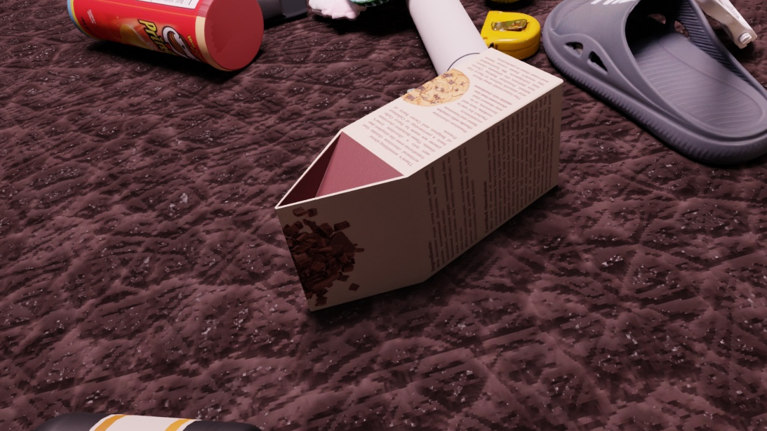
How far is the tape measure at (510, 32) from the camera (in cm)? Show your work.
Endpoints: (480, 35), (541, 35)
Physical size ≈ 6.1 cm
Apparent size = 541 - 480 = 61 px
Focal length ≈ 640 px
Distance from the camera = focal length × physical size / apparent size = 640 × 6.1 / 61 = 64.0 cm
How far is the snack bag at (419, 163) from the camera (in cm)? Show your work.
Endpoints: (290, 254), (562, 101)
Physical size ≈ 21.4 cm
Apparent size = √((562 - 290)² + (254 - 101)²) = 312 px
Distance from the camera = focal length × physical size / apparent size = 640 × 21.4 / 312 = 43.9 cm
